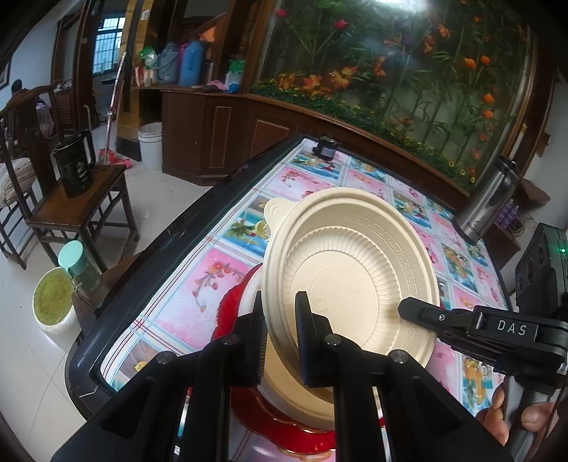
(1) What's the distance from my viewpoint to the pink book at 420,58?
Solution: Pink book not visible.
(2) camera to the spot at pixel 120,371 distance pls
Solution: 12.6cm.
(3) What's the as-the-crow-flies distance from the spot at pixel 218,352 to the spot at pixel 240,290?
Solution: 11.1cm.
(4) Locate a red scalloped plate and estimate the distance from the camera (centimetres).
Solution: 277,426, 11.5cm
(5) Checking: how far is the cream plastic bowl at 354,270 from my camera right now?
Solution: 17.3cm.
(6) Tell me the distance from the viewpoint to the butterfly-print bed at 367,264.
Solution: No butterfly-print bed in view.
